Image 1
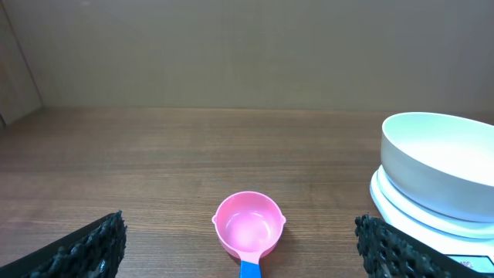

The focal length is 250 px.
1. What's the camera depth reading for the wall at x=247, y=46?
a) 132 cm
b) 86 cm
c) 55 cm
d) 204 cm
c) 55 cm
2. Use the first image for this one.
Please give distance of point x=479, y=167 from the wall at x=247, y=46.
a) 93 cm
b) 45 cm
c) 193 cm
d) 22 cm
b) 45 cm
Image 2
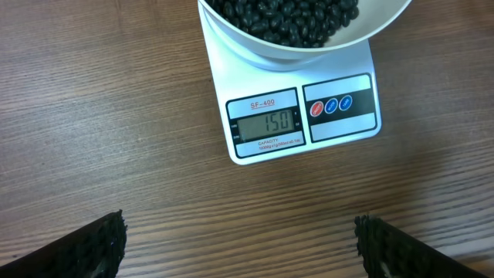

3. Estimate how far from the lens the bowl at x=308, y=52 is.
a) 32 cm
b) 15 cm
b) 15 cm
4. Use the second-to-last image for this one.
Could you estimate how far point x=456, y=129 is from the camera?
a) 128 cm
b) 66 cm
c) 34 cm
c) 34 cm
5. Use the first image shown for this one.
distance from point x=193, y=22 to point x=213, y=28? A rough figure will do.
4 cm.
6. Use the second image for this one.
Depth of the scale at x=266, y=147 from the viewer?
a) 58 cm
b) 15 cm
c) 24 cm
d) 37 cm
c) 24 cm
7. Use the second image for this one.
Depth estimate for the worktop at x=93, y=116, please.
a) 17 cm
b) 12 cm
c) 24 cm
c) 24 cm
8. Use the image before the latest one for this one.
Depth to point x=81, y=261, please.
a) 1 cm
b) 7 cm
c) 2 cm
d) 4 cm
b) 7 cm
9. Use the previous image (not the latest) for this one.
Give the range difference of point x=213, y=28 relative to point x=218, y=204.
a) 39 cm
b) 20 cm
b) 20 cm
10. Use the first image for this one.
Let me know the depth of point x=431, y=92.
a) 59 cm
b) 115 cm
a) 59 cm
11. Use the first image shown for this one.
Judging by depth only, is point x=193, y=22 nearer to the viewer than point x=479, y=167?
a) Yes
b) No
b) No
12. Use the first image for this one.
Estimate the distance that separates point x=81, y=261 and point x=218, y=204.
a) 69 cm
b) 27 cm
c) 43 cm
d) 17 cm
b) 27 cm
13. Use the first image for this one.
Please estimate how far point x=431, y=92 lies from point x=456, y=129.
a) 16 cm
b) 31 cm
b) 31 cm
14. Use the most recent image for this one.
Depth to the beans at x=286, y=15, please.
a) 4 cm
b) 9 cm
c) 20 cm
c) 20 cm
